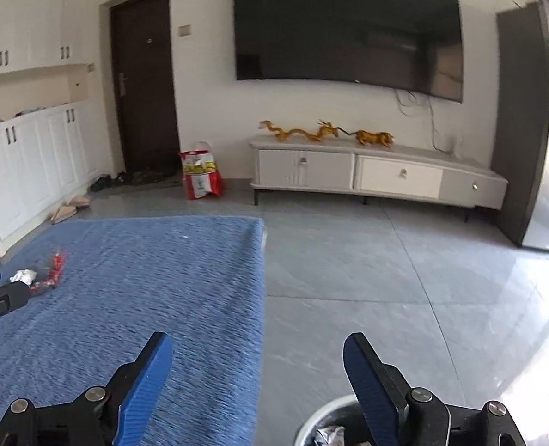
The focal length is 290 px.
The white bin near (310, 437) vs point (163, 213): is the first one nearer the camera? Yes.
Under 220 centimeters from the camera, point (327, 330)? Yes.
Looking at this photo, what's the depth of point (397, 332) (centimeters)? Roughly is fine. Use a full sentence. Seen from the camera, point (397, 332) lies at a depth of 87 centimeters.
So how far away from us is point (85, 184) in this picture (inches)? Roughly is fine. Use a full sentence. Point (85, 184) is at a depth of 93 inches.
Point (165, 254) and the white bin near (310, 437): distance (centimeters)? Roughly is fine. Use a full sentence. Point (165, 254) and the white bin near (310, 437) are 39 centimeters apart.
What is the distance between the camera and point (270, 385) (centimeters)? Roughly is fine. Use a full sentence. From the viewpoint of this photo, point (270, 385) is 70 centimeters away.
